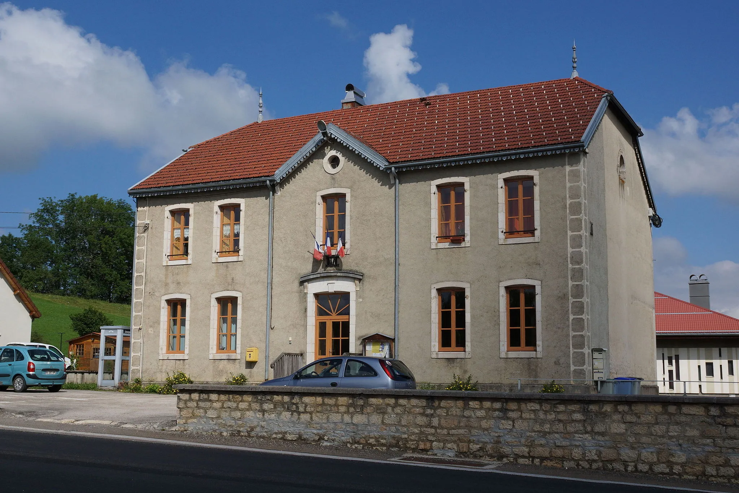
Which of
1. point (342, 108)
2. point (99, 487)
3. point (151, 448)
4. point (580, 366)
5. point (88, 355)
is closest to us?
point (99, 487)

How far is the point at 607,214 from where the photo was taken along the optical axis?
24031 millimetres

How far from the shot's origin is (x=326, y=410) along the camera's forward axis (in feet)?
46.8

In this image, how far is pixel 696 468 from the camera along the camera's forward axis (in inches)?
444

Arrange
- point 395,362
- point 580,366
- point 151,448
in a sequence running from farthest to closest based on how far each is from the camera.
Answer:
point 580,366, point 395,362, point 151,448

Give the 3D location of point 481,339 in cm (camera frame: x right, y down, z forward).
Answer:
(316, 262, 2242)

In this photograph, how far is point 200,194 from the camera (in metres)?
27.2

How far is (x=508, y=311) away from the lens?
22.3 m

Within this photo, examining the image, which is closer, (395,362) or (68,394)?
(395,362)

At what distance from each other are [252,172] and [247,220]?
5.30 feet

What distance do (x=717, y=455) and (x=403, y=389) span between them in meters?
5.12

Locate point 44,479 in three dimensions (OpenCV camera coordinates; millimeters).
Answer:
(-3936, 2821, 9609)

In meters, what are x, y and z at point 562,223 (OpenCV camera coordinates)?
(5.29, -0.64, 21.83)

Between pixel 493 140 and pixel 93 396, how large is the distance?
1429 centimetres

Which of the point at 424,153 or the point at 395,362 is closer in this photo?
the point at 395,362

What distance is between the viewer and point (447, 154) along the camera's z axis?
76.6ft

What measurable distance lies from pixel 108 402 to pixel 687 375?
2337 centimetres

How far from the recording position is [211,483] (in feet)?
31.7

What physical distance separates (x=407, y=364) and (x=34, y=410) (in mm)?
10048

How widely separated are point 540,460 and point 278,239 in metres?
14.9

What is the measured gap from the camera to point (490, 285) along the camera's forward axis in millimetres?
22562

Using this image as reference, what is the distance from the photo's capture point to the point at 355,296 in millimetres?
24328

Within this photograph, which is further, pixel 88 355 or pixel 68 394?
pixel 88 355
